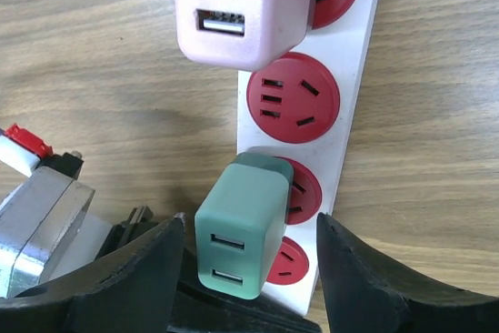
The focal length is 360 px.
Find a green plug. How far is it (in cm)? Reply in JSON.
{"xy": [240, 218], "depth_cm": 12.4}
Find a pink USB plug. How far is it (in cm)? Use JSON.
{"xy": [243, 7], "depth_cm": 8.2}
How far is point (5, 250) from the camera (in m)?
0.123
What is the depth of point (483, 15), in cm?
13.1
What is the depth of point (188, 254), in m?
0.201
